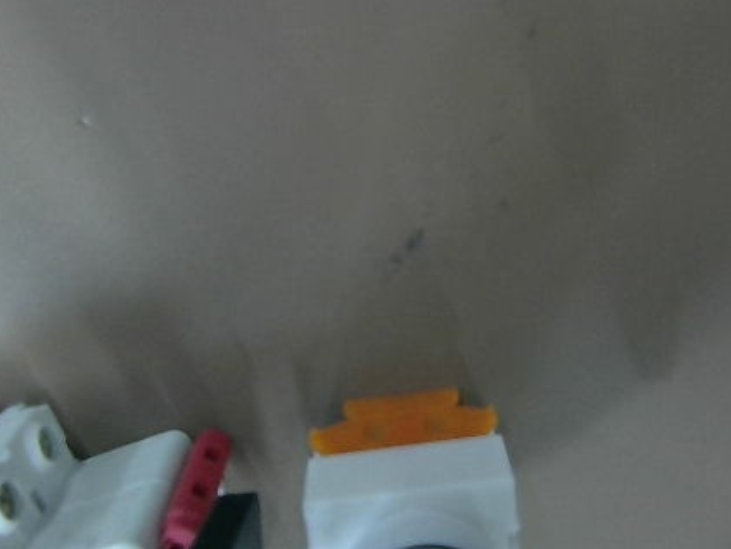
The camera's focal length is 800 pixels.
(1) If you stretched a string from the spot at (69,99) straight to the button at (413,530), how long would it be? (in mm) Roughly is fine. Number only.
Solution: 98
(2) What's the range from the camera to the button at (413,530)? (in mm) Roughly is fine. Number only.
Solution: 134
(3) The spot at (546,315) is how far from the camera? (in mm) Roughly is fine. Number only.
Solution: 165
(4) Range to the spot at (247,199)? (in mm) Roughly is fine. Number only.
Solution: 157
